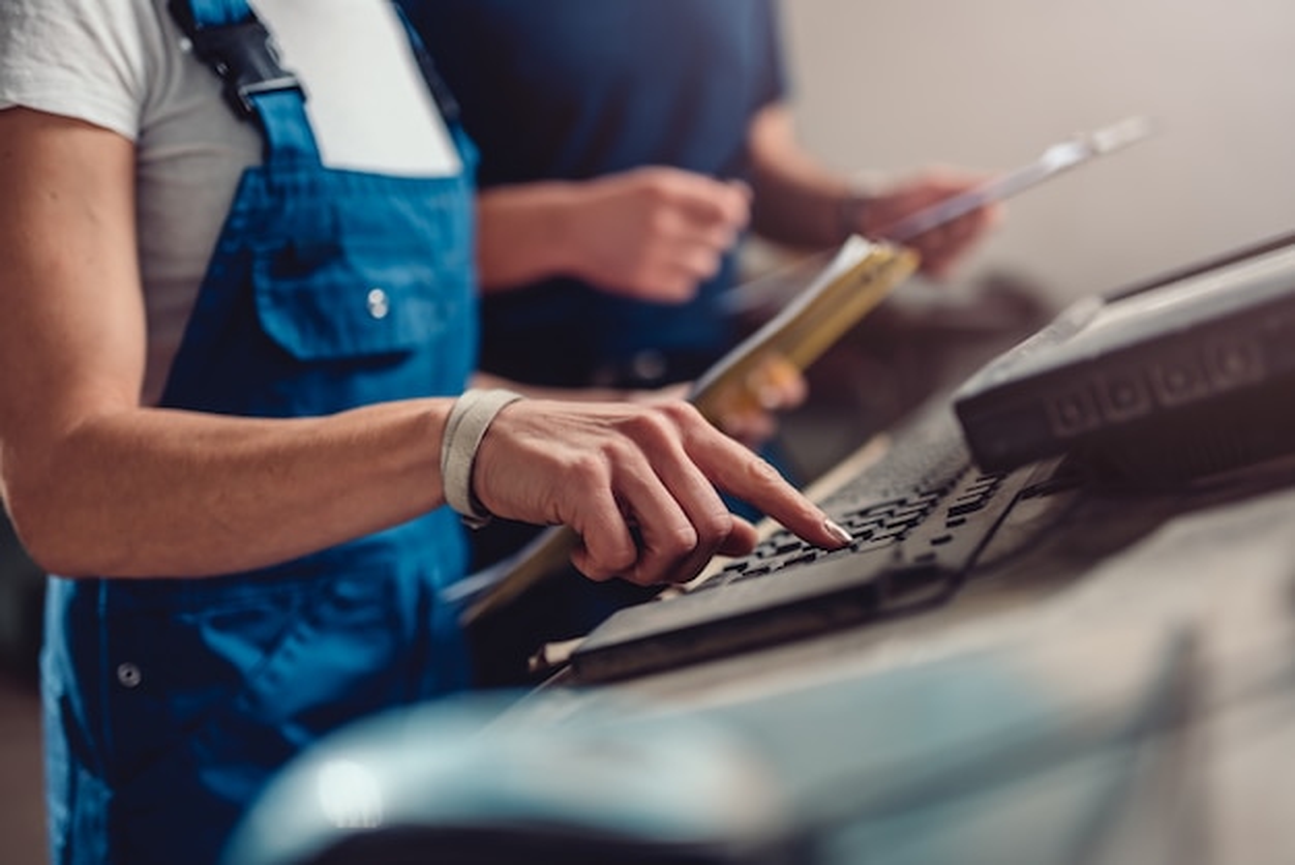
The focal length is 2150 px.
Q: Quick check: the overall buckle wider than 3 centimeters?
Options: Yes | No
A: Yes
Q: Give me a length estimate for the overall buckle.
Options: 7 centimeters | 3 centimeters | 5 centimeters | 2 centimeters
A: 7 centimeters
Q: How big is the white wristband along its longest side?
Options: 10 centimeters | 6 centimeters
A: 6 centimeters
